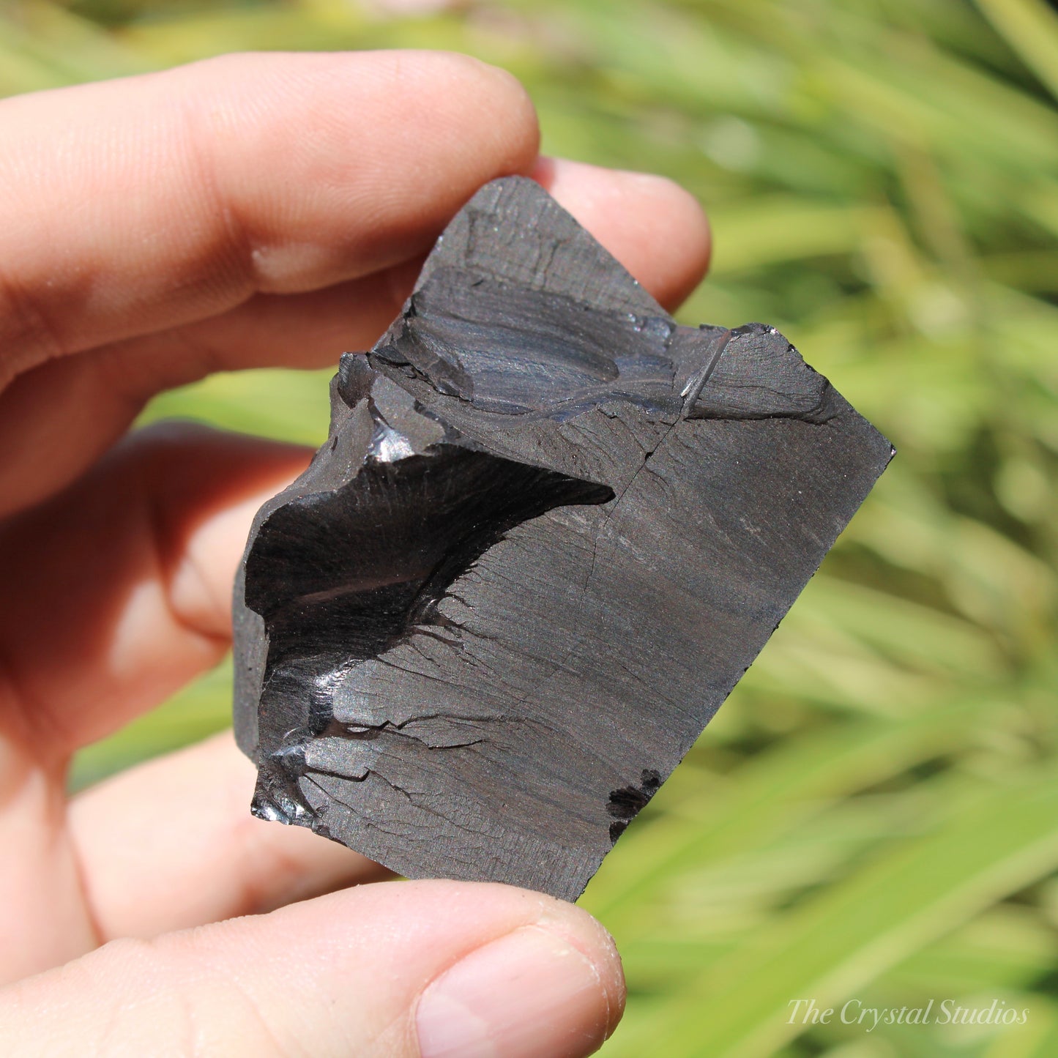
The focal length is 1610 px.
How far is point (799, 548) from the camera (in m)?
0.138
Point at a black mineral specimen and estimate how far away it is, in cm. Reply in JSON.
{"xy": [531, 553], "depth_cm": 13.2}
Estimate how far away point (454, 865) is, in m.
0.133
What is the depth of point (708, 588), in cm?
13.5
